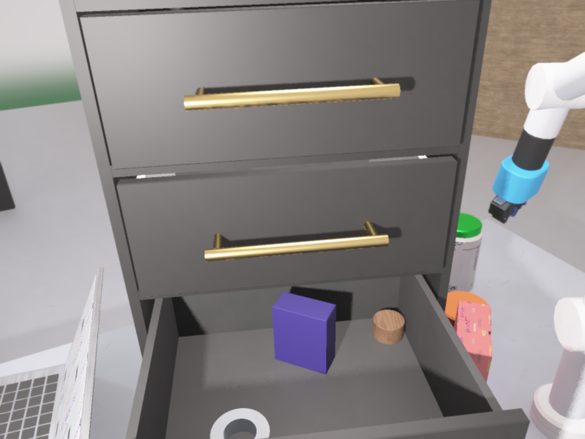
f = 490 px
Q: Estimate the distance between the camera and the cylinder at (388, 326).
1: 59 cm 2: 147 cm 3: 93 cm
A: 1: 59 cm
Q: What's the front-to-back distance from the point at (250, 57) to the point at (531, 274), relative to the camera?
1: 58 cm 2: 20 cm 3: 34 cm
A: 1: 58 cm
Q: Estimate the distance that separates the cylinder at (388, 326) and the point at (222, 131).
1: 32 cm 2: 61 cm
A: 1: 32 cm
Q: Estimate depth: the point at (169, 391).
1: 53 cm 2: 12 cm 3: 25 cm 4: 113 cm
A: 1: 53 cm
Q: Estimate the camera's range to the box at (304, 332).
1: 54 cm 2: 568 cm 3: 118 cm 4: 259 cm
A: 1: 54 cm
